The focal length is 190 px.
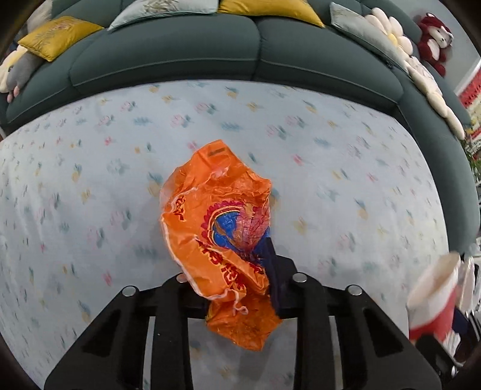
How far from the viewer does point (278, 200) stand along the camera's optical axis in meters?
0.150

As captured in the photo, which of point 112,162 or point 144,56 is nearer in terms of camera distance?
point 112,162

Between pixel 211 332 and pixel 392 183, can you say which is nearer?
pixel 211 332

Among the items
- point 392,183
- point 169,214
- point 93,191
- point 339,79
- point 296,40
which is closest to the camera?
point 169,214

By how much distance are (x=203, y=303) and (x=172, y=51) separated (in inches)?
24.00

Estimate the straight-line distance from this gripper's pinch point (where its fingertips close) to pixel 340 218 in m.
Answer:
0.094

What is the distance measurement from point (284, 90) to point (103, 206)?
240 millimetres

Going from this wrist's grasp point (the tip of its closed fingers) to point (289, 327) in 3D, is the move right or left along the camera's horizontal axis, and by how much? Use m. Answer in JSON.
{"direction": "right", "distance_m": 0.038}

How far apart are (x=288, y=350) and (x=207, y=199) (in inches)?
5.26

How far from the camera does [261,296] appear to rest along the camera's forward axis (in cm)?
8.3

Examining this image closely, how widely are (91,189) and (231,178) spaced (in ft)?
0.439

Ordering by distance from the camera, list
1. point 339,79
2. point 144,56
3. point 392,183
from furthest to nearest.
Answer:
point 339,79 > point 144,56 > point 392,183

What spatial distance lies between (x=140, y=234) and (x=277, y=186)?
4.64 inches

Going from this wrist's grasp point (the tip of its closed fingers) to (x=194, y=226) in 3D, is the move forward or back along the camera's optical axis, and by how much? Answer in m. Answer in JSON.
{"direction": "back", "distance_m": 0.040}

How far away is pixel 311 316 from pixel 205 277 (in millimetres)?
47

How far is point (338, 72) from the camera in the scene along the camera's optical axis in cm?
48.0

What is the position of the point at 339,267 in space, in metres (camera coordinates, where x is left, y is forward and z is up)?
(-0.084, 0.134, -0.062)

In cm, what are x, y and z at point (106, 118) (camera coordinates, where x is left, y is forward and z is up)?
(15.8, 16.1, 9.0)

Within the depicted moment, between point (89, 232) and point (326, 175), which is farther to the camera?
point (326, 175)

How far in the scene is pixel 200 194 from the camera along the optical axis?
101 millimetres

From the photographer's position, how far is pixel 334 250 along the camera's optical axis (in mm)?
139

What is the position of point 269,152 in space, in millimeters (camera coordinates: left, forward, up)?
(-26, 166, 39)

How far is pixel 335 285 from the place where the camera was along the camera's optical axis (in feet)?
0.420

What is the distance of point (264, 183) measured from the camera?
11.6cm

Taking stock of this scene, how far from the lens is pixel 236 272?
0.081 metres

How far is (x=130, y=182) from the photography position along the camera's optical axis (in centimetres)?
13.9

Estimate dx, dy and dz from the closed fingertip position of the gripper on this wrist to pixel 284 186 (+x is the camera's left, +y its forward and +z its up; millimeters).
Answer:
(-37, 25, 43)
